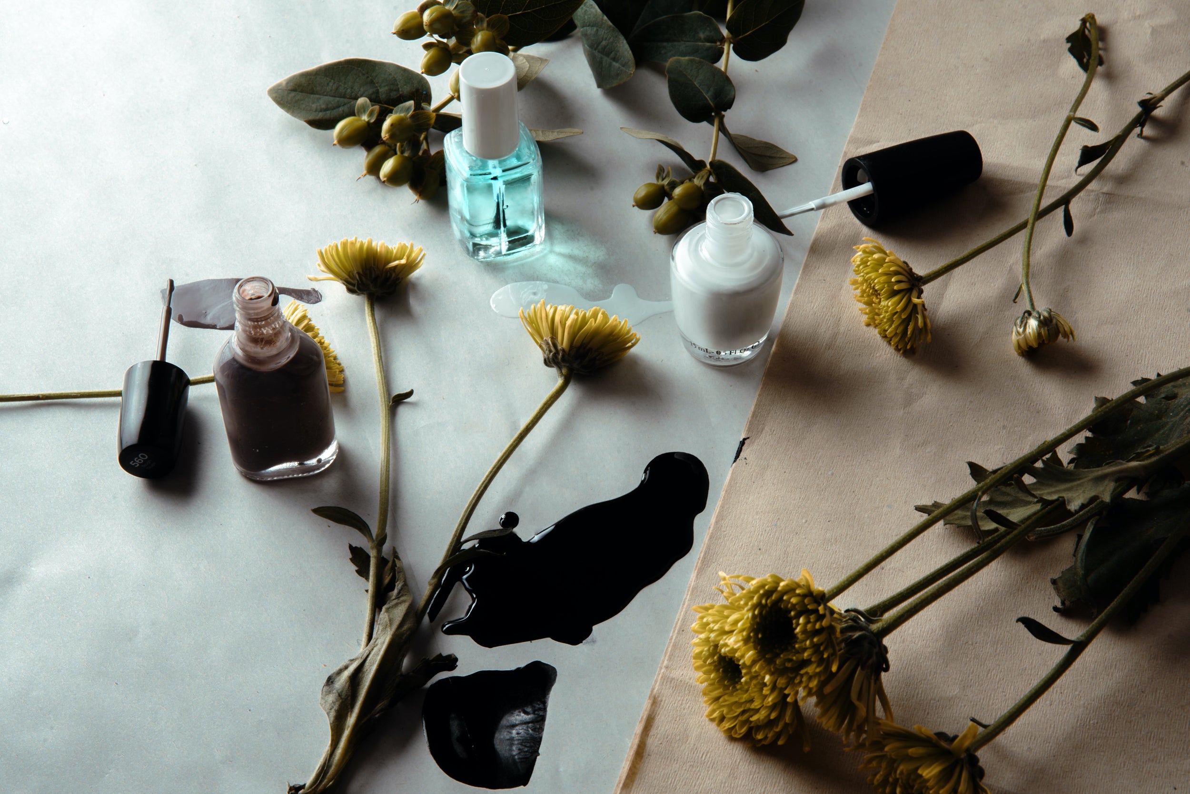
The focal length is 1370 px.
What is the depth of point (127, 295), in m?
0.441
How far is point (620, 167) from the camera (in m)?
0.476
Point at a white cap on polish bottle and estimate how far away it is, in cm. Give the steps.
Location: (489, 105)
Opposite edges: (486, 53), (493, 158)
Size in the image = sqrt((493 - 486)^2 + (158 - 53)^2) = 105 px
Real size: about 3.1 cm
Distance = focal length * real size / size in the image = 1370 * 3.1 / 105 = 40.4 cm
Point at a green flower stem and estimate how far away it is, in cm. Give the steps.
Location: (383, 474)
Opposite edges: (367, 645), (374, 298)
Size in the image = sqrt((374 - 367)^2 + (645 - 298)^2) = 347 px
Real size: about 9.6 cm
Distance = focal length * real size / size in the image = 1370 * 9.6 / 347 = 37.9 cm
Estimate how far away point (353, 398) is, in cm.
41.9
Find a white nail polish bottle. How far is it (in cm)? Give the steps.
Location: (726, 283)
Opposite edges: (720, 365), (732, 193)
Size in the image = sqrt((732 - 720)^2 + (365 - 193)^2) = 172 px
Real size: about 5.1 cm
Distance = focal length * real size / size in the image = 1370 * 5.1 / 172 = 40.6 cm
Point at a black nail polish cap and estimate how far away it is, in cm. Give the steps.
Location: (153, 410)
Opposite edges: (145, 476), (172, 279)
Size in the image = sqrt((172 - 145)^2 + (476 - 279)^2) = 199 px
Real size: about 5.7 cm
Distance = focal length * real size / size in the image = 1370 * 5.7 / 199 = 39.2 cm
